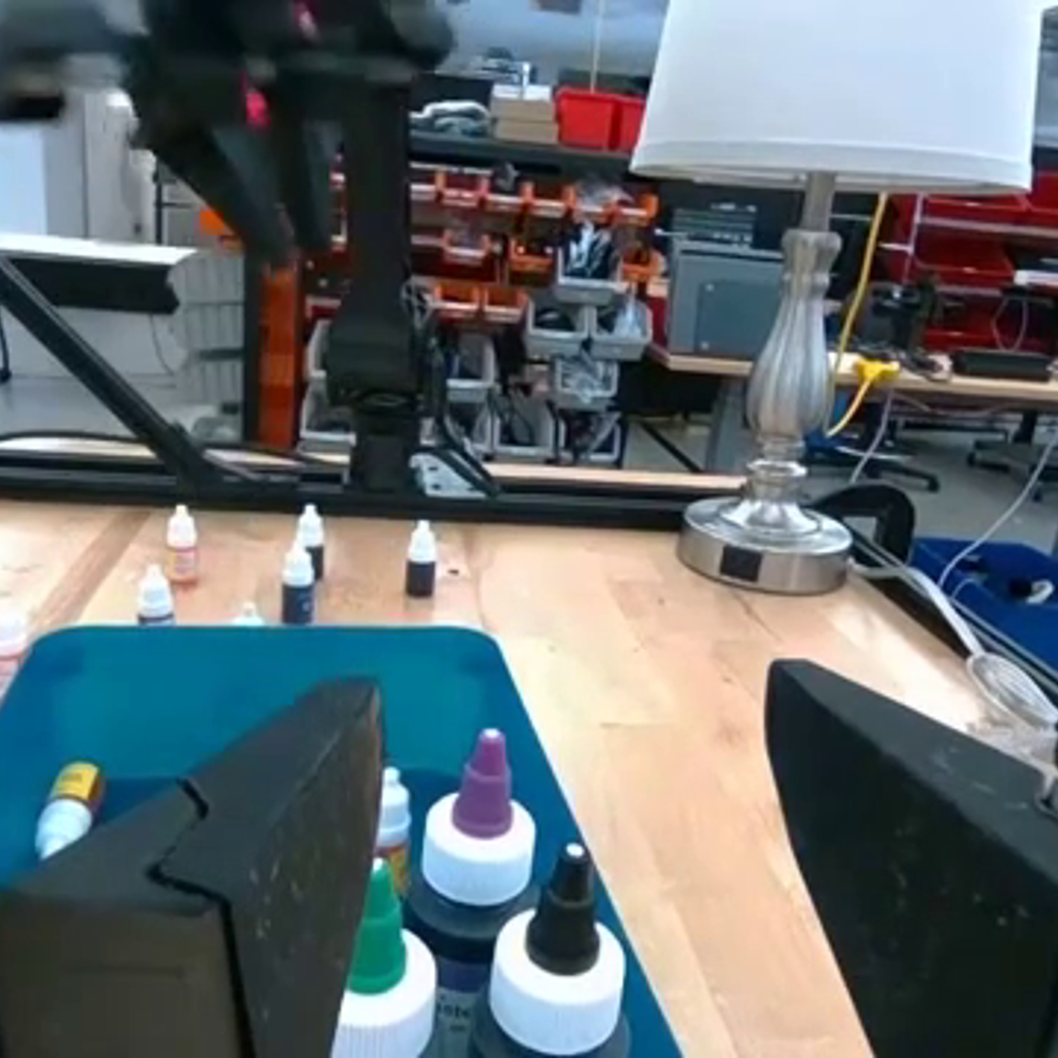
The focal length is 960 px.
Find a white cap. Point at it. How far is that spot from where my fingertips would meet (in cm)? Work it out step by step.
Where the fingertips would meet: at (575, 694), depth ≈ 10.9 cm
White cap: at (556, 1012), depth ≈ 19.0 cm
Ahead = object depth - fingertip depth = 19.0 - 10.9 = 8.1 cm
Right of the fingertips ≈ 0.4 cm
Down from the fingertips ≈ 7.7 cm
Total distance = sqrt(ahead^2 + right^2 + down^2) = sqrt(8.1^2 + 0.4^2 + 7.7^2) = 11.2 cm
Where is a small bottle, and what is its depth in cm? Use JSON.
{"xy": [80, 789], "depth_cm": 36.1}
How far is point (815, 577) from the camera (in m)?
0.678
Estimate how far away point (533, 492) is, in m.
0.823
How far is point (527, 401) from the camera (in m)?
2.397
